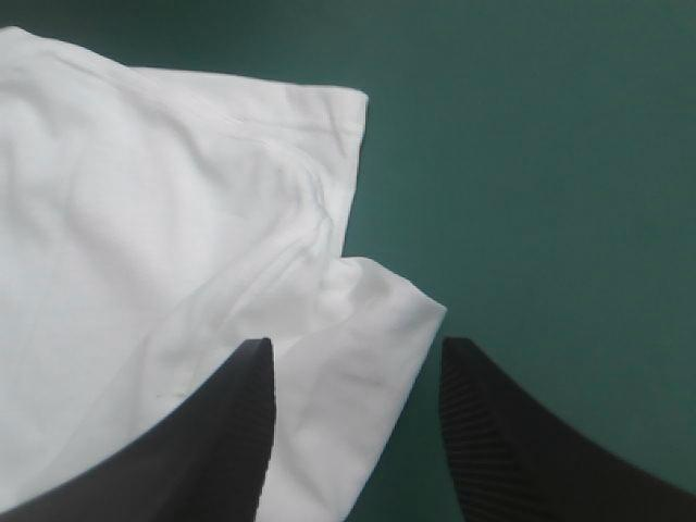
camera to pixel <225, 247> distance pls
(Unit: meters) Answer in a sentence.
From the lens, pixel <225, 247> is about 0.256 meters away.
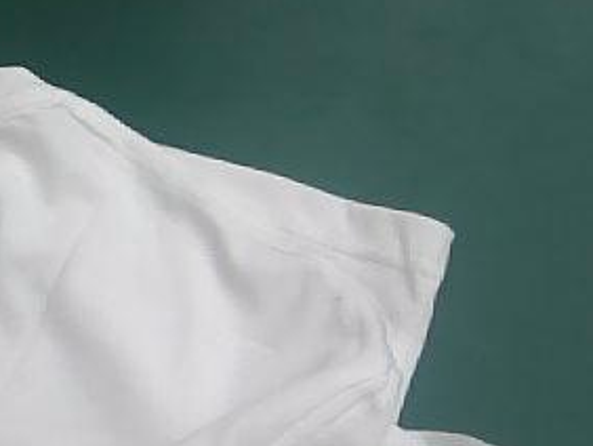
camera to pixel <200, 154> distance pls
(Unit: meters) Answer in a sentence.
From the lens, pixel <200, 154> is about 0.424 meters away.
